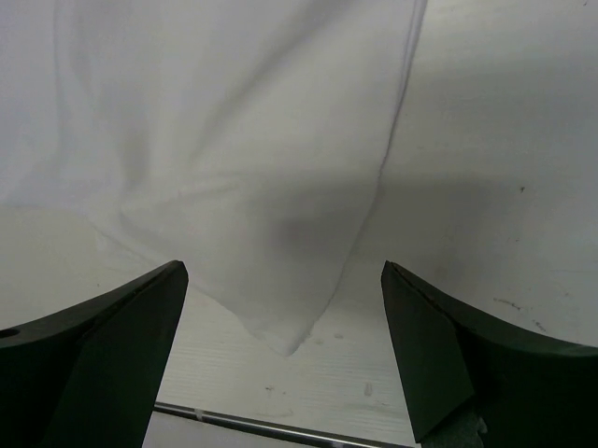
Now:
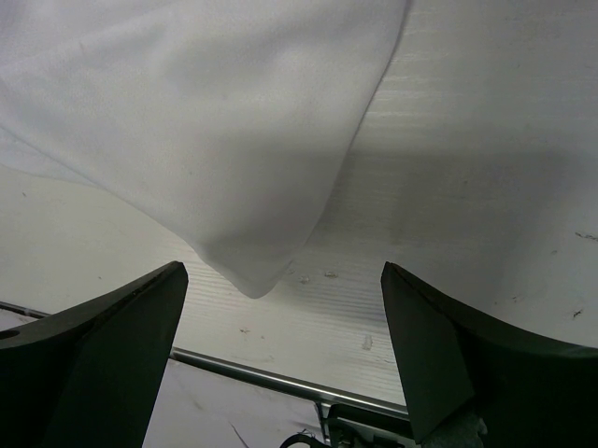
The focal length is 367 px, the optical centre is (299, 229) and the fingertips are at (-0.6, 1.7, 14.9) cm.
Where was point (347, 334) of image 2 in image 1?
[353, 384]
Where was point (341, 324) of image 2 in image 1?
[348, 375]
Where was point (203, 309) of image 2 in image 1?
[236, 372]
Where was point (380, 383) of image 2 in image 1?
[381, 425]
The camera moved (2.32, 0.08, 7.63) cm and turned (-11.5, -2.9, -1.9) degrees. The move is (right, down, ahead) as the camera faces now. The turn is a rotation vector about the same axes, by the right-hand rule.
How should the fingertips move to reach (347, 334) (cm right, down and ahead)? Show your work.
Same point in image 1: (353, 384)
Lens distortion: small
Without the rotation = (353, 384) rotated by (11.5, 2.9, 1.9) degrees = (365, 306)
Shift in y = 306 - 334 = -28 px
Pixels from centre = 306 - 229 = 77 px
Depth = (focal length * move down - pixels from centre * move ahead) / shift = (367 * 0.08 - 77 * 7.63) / (-28) = (29.36 - 587.51) / (-28) = -558.15 / (-28) = 19.9 cm
Right of the camera = (x - centre x) * depth / focal length = (347 - 299) * 19.9 / 367 = 2.6 cm
Down from the camera = (y - centre y) * depth / focal length = (334 - 229) * 19.9 / 367 = 5.7 cm
From the fingertips = (right, down, depth) - fingertips = (2.6, 5.7, 19.9) - (-0.6, 1.7, 14.9) = (3.2, 4.0, 5.0) cm
Between the fingers? no
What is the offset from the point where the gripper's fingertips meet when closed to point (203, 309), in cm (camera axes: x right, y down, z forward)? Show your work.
Same point in image 1: (236, 372)
Lens distortion: small
Without the rotation = (236, 372) rotated by (11.5, 2.9, 1.9) degrees = (255, 290)
Shift in x = 255 - 203 = 52 px
Pixels from centre = 255 - 299 = -44 px
Depth = (focal length * move right - pixels from centre * move ahead) / shift = (367 * 2.32 - (-44) * 7.63) / 52 = (851.44 - (-335.72)) / 52 = 1187.16 / 52 = 22.8 cm
Right of the camera = (x - centre x) * depth / focal length = (203 - 299) * 22.8 / 367 = -6.0 cm
Down from the camera = (y - centre y) * depth / focal length = (309 - 229) * 22.8 / 367 = 5.0 cm
From the fingertips = (right, down, depth) - fingertips = (-6.0, 5.0, 22.8) - (-0.6, 1.7, 14.9) = (-5.4, 3.3, 7.9) cm
Between the fingers? no
